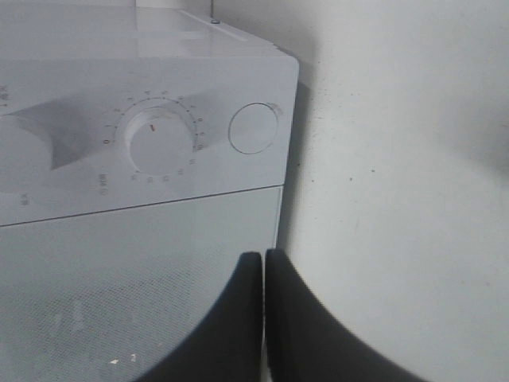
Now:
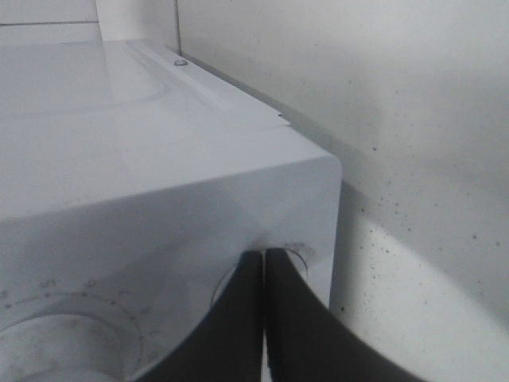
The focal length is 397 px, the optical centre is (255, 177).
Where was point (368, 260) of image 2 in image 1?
[312, 127]
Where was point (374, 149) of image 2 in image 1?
[319, 62]
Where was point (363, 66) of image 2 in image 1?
[316, 19]
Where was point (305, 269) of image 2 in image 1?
[277, 121]
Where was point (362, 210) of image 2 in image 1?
[311, 99]
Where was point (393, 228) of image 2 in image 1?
[323, 103]
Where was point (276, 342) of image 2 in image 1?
on the gripper
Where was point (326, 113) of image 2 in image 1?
[298, 48]
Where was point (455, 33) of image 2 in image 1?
[348, 0]
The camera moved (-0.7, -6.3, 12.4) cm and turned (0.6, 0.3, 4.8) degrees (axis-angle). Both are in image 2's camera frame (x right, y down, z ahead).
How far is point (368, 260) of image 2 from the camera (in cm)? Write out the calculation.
In image 1: (312, 127)
Lens distortion: small
Without the rotation = (312, 127) rotated by (-0.6, -0.3, -4.8) degrees = (306, 127)
Parallax in y = 127 − 260 = -133 px
Pixels from centre = 127 − 177 = -50 px
Depth = (focal length × move down − pixels from centre × move ahead) / parallax = (397 × (-6.3) − (-50) × 12.4) / (-133) = (-2501.1 − (-620)) / (-133) = -1881.1 / (-133) = 14.1 cm
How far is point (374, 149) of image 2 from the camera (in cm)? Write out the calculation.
In image 1: (319, 62)
Lens distortion: small
Without the rotation = (319, 62) rotated by (-0.6, -0.3, -4.8) degrees = (307, 62)
Parallax in y = 62 − 149 = -87 px
Pixels from centre = 62 − 177 = -115 px
Depth = (focal length × move down − pixels from centre × move ahead) / parallax = (397 × (-6.3) − (-115) × 12.4) / (-87) = (-2501.1 − (-1426)) / (-87) = -1075.1 / (-87) = 12.4 cm
